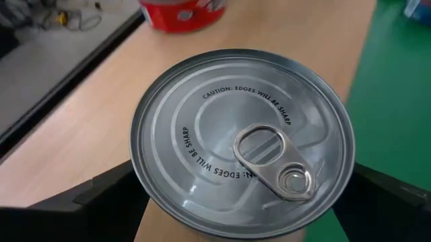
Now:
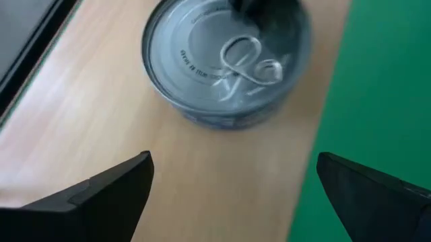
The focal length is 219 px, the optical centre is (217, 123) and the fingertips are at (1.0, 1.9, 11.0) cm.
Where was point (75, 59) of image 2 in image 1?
[90, 107]
